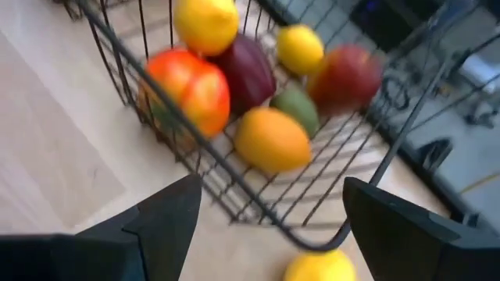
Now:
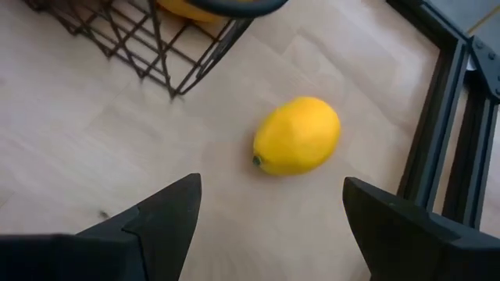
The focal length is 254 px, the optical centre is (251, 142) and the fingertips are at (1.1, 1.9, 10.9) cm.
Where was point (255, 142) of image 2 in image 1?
[286, 279]
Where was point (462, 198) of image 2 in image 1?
out of view
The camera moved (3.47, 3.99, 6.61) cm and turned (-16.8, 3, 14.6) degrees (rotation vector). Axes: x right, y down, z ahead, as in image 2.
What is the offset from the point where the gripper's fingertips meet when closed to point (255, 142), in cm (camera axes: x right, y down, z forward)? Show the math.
Same point in image 1: (286, 279)
Lens distortion: small
Without the rotation = (286, 279) rotated by (16.8, -3, -14.6) degrees = (291, 184)
Disparity in y = 184 - 142 = 42 px
Pixels from centre = 184 - 142 = 42 px
Depth = (focal length × move down - pixels from centre × move ahead) / disparity = (254 × 3.99 - 42 × 6.61) / 42 = (1013.46 - 277.62) / 42 = 735.84 / 42 = 17.5 cm
Right of the camera = (x - centre x) × depth / focal length = (255 - 251) × 17.5 / 254 = 0.3 cm
Down from the camera = (y - centre y) × depth / focal length = (142 - 142) × 17.5 / 254 = 0.0 cm
Offset = (right, down, depth) - fingertips = (0.3, 0.0, 17.5) - (1.1, 1.9, 10.9) = (-0.8, -1.9, 6.6) cm
Between the fingers? no
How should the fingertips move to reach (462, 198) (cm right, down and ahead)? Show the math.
Same point in image 1: out of view, so can't triangulate
Estimated depth ≈ 23.5 cm
Right of the camera ≈ 19.7 cm
Down from the camera ≈ 5.2 cm
Offset = (right, down, depth) - fingertips = (19.7, 5.2, 23.5) - (1.1, 1.9, 10.9) = (18.6, 3.3, 12.6) cm
Between the fingers? no
